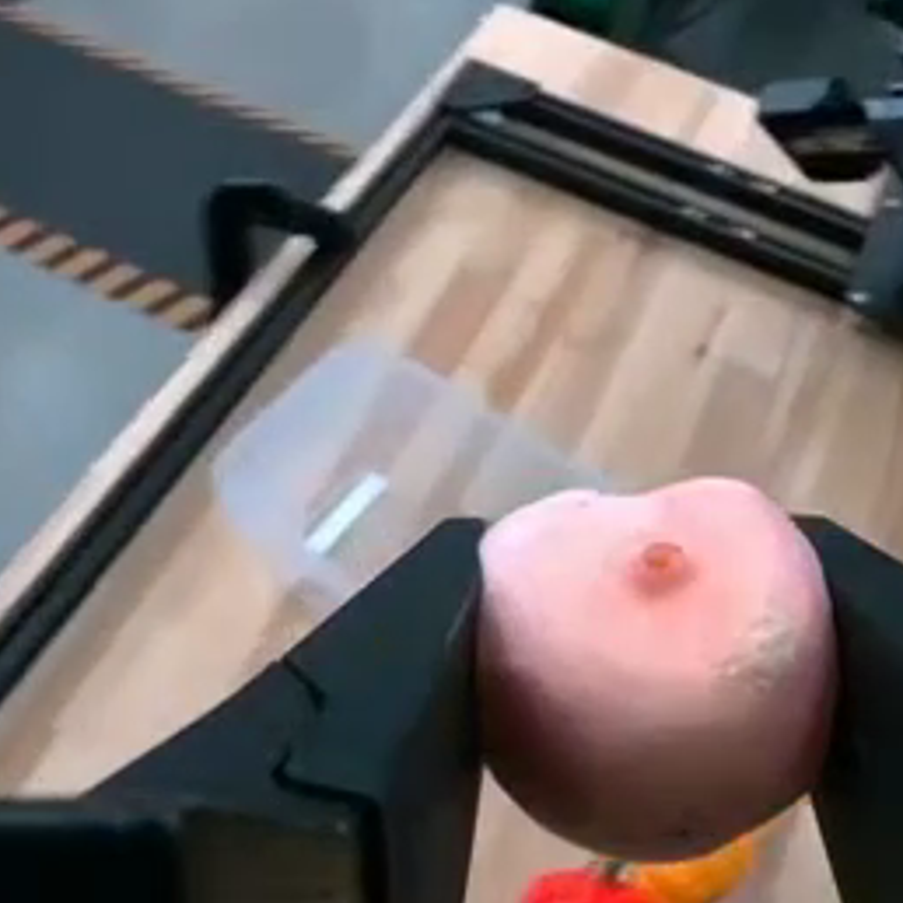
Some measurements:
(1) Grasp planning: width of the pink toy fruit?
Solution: Something like 2.7 cm.
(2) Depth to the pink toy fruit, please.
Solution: That's 8.5 cm.
